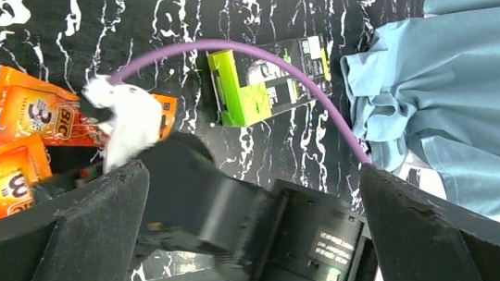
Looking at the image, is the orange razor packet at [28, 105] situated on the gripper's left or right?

left

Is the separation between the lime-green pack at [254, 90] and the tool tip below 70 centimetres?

yep

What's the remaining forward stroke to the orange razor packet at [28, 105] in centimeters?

13.4 centimetres

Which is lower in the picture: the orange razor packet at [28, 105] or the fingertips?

the fingertips

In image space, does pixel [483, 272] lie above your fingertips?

nope

